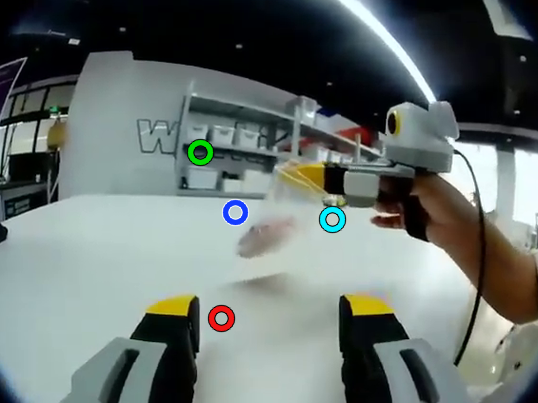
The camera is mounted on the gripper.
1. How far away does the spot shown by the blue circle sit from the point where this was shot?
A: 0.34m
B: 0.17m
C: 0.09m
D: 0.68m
D
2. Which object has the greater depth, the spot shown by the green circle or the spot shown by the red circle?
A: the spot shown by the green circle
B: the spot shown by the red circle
A
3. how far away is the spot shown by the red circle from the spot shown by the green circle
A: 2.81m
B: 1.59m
A
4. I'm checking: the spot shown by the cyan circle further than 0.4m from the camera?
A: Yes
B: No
A
